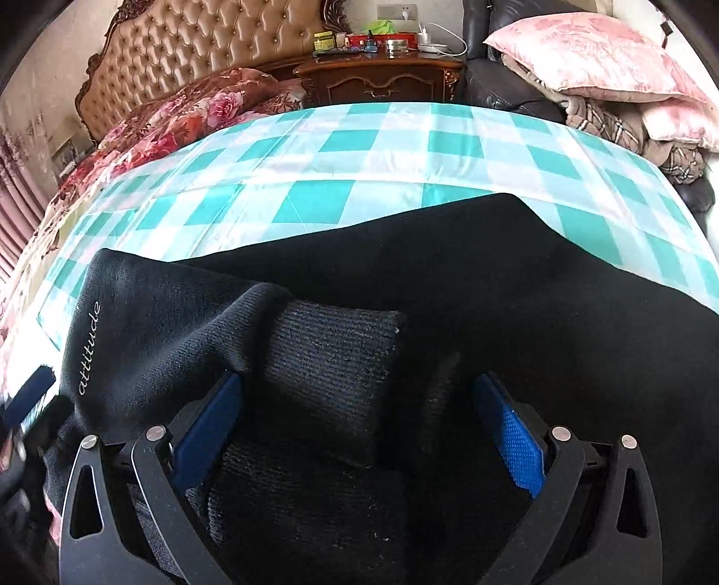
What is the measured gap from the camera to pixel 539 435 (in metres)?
0.065

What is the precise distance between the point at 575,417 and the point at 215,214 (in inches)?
11.94

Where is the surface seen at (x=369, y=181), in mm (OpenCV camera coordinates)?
(6, -97, 216)

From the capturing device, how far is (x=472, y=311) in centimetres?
12.0

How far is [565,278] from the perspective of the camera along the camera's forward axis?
4.53 inches

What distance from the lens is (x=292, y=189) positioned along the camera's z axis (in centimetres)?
22.6

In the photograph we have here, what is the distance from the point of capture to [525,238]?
127mm

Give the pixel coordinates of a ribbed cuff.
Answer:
(333, 356)

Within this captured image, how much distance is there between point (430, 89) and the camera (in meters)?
0.729

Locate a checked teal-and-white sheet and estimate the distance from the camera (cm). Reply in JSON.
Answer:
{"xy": [350, 148], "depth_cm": 25.4}

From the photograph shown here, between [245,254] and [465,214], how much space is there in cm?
12.6

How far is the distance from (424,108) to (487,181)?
19.1 centimetres

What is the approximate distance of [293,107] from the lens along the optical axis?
792 millimetres

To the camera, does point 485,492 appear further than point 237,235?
No

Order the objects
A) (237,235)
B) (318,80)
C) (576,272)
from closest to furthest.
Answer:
(576,272) → (237,235) → (318,80)

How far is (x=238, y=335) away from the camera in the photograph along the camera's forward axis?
0.308 ft

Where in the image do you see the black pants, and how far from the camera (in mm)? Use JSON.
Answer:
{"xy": [517, 288], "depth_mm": 122}

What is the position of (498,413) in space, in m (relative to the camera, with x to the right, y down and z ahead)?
(0.050, 0.042, 0.086)

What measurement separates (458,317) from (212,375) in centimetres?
10.9

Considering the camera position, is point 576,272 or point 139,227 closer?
point 576,272
